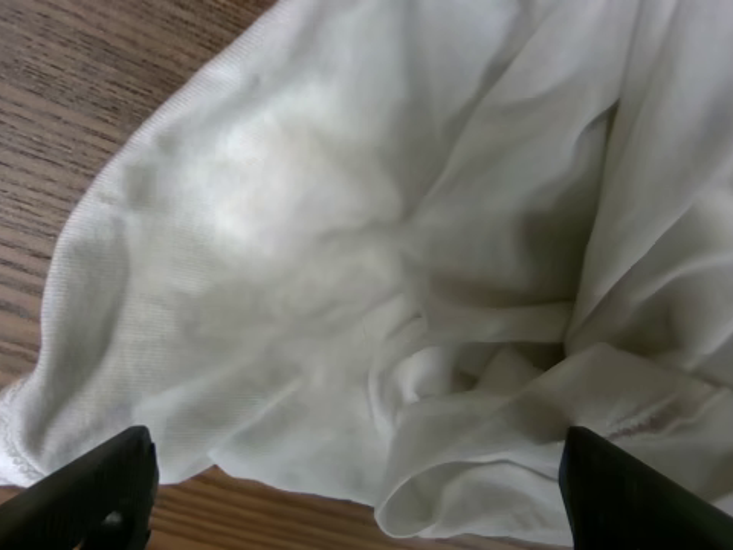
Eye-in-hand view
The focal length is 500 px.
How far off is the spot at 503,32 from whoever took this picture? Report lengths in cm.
8.8
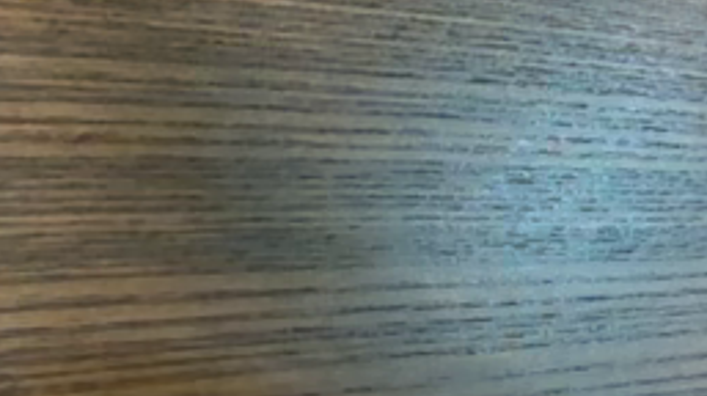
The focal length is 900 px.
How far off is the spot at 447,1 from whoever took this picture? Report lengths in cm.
11.7
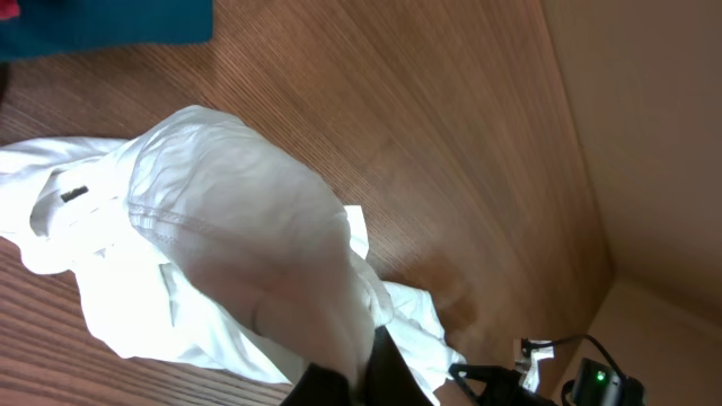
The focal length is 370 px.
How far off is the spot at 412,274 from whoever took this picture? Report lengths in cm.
45.2
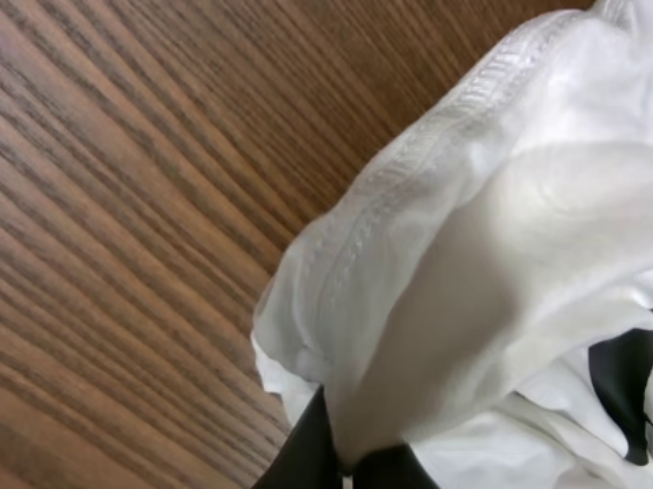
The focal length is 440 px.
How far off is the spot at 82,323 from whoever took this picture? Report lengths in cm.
12.9
